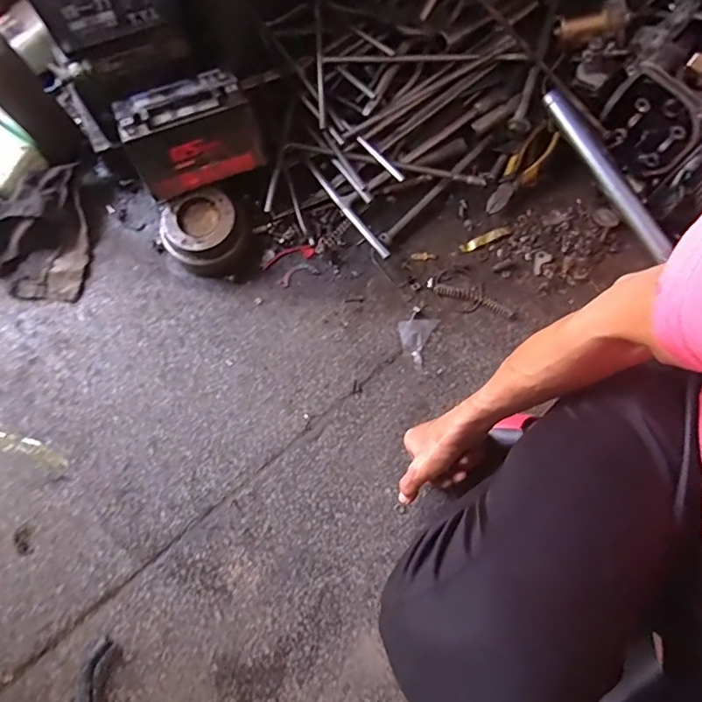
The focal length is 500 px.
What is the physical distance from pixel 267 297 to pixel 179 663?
1.437 ft

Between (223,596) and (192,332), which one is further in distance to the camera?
(192,332)

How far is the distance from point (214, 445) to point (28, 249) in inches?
14.01

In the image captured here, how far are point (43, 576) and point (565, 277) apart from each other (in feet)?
2.421

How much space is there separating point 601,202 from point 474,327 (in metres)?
0.253

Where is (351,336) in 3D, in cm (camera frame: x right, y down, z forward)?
(0.1, -1.9, 65.2)

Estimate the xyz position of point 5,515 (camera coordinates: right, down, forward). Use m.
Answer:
(-0.410, 0.196, 0.598)

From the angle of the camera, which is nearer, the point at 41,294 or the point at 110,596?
the point at 110,596

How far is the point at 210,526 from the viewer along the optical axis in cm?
59.4

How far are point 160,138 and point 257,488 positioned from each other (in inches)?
17.03

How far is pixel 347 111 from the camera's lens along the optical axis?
0.697 meters

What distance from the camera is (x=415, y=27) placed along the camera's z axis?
64.5 centimetres

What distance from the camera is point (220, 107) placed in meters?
0.573

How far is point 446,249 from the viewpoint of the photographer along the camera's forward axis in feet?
2.230

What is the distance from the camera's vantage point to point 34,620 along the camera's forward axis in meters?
0.569

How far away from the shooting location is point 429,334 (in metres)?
0.653

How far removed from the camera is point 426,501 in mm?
608

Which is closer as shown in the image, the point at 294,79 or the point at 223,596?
the point at 223,596

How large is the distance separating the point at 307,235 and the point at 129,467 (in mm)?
369

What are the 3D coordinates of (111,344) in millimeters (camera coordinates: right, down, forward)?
(-307, -8, 646)

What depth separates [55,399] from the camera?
630 mm
